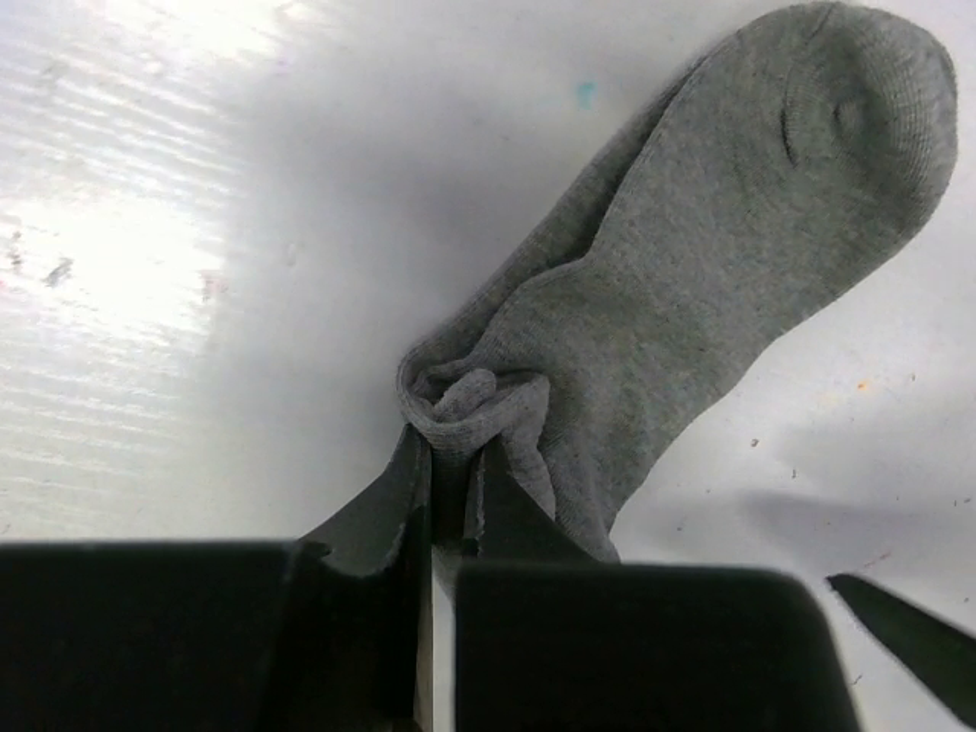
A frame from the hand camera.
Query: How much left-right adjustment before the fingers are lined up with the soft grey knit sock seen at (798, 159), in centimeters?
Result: 8.6 cm to the right
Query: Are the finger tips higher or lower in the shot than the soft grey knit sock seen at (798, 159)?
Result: lower
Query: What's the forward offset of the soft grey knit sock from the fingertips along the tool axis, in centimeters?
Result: 5.9 cm
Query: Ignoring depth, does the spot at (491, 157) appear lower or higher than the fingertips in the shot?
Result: higher
